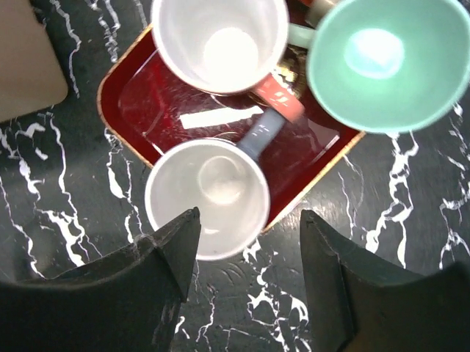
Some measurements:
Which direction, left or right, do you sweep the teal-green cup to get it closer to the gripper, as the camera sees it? left
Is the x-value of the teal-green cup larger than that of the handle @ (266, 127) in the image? yes
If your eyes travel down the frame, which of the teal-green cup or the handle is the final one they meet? the handle
